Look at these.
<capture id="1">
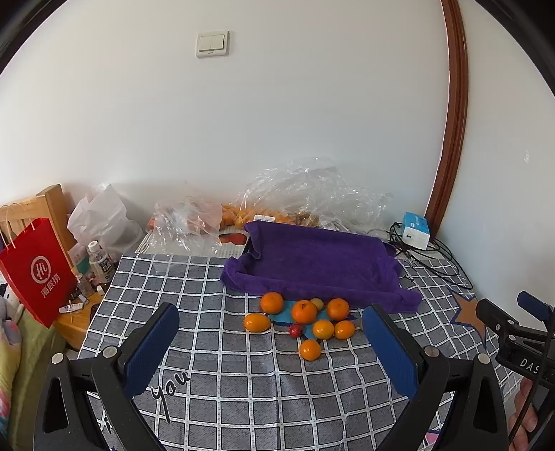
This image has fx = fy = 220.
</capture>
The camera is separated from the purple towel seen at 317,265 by 470mm.
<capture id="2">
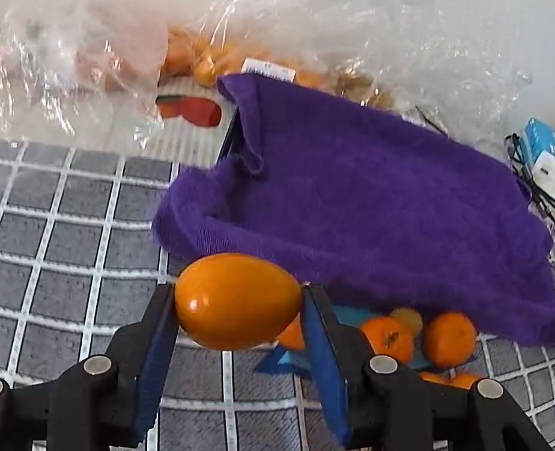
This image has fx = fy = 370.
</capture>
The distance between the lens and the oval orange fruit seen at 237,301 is 108mm.
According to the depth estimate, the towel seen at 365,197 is 322mm from the camera.
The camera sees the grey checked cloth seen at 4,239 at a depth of 201mm.
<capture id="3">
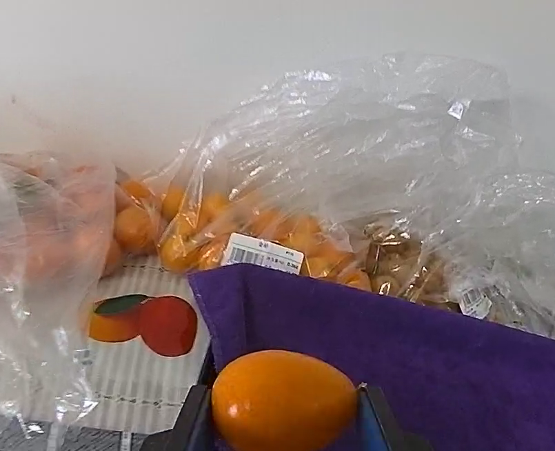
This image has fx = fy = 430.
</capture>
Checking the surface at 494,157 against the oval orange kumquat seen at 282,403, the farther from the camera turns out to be the surface at 494,157.
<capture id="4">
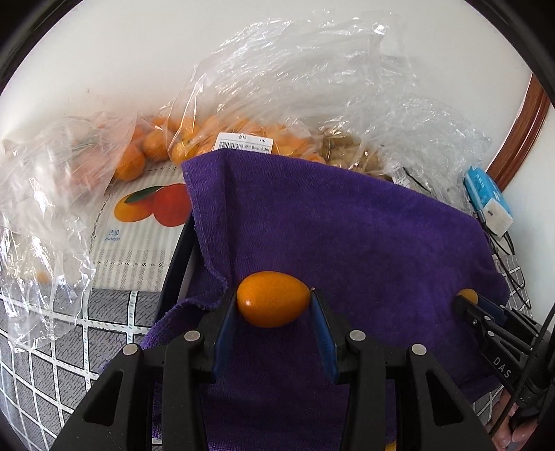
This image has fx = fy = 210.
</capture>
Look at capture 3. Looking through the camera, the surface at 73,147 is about 355mm away.
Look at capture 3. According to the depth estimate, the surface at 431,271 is 318mm from the camera.
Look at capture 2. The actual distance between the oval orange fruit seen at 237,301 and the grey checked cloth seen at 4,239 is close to 195mm.
